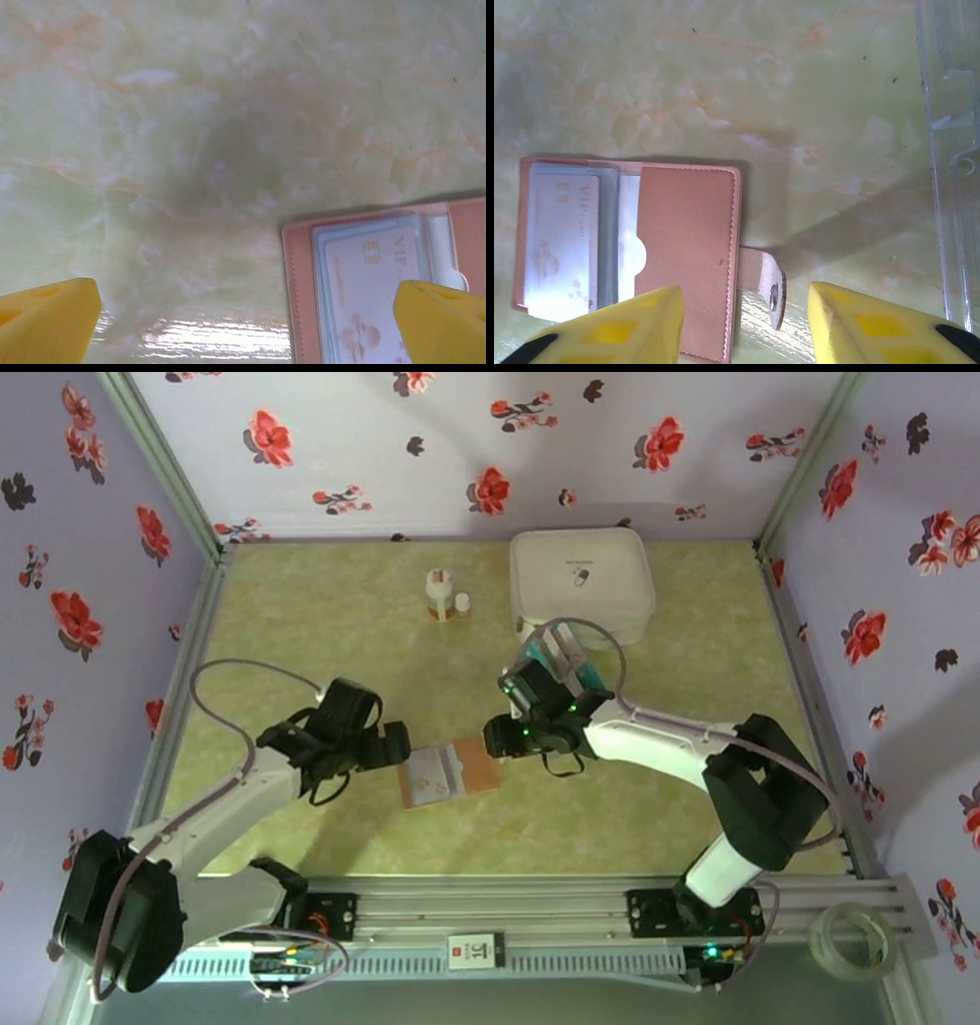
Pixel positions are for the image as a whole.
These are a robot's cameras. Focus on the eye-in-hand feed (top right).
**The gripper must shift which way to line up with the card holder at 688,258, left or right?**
left

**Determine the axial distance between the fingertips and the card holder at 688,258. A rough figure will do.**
~0.06m

